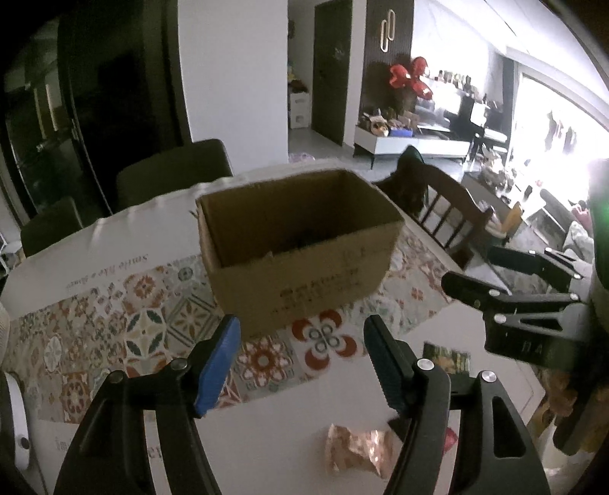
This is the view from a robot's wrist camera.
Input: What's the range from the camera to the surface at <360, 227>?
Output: 36.2cm
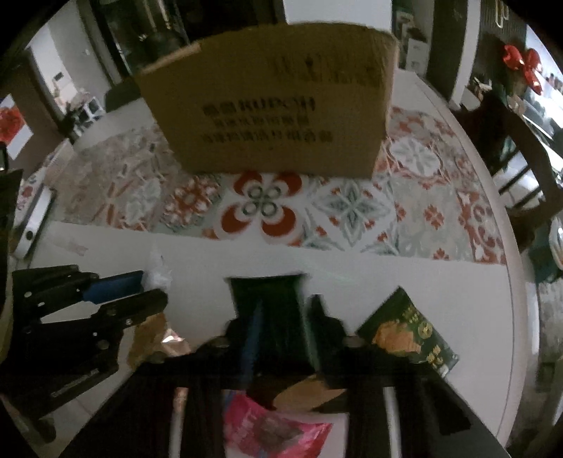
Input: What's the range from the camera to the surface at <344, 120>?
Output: 15.3cm
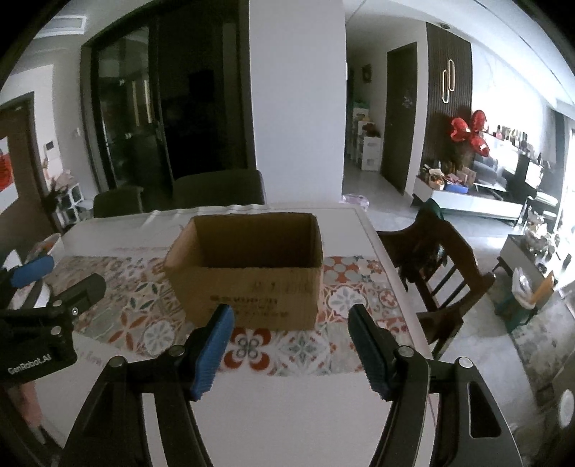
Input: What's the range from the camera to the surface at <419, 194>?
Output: 211.8cm
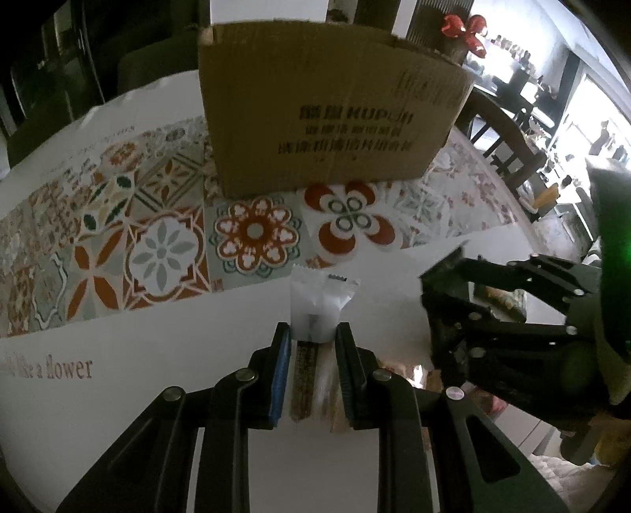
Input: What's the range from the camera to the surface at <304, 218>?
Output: 22.0cm
